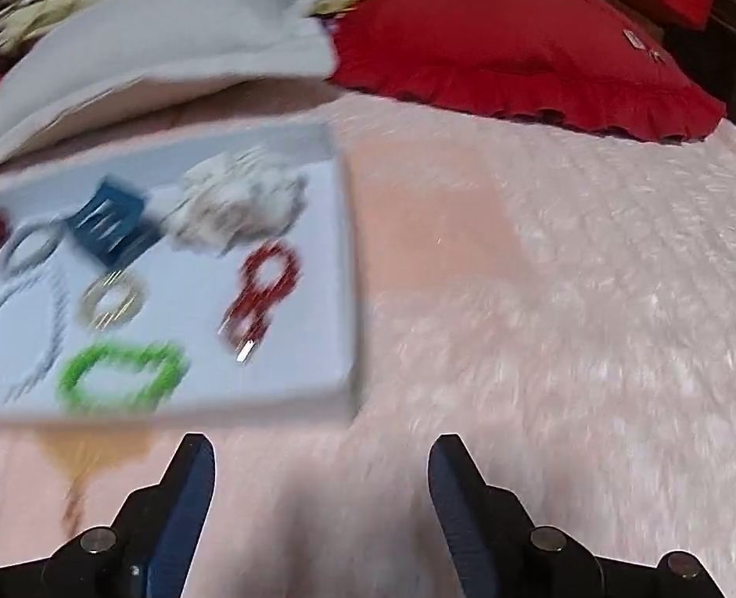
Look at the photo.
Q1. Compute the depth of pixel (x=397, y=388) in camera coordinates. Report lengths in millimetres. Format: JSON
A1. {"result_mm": 215}

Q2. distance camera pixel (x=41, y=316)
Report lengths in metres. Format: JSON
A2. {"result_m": 0.254}

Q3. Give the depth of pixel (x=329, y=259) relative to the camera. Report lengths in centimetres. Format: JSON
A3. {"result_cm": 26.9}

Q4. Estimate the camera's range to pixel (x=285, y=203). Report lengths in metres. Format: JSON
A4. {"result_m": 0.277}

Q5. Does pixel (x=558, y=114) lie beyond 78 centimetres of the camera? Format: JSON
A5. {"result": false}

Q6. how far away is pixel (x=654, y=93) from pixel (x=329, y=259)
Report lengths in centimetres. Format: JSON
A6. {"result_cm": 32.8}

